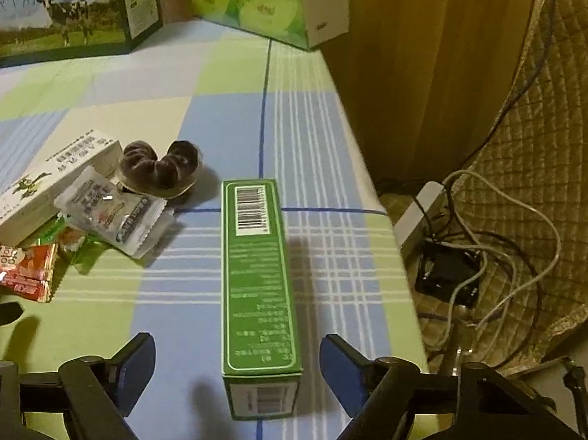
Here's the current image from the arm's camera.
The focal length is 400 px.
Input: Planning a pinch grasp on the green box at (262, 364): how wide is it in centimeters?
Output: 3.0
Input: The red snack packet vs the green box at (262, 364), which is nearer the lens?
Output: green box
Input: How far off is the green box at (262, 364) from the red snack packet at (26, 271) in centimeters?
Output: 18.1
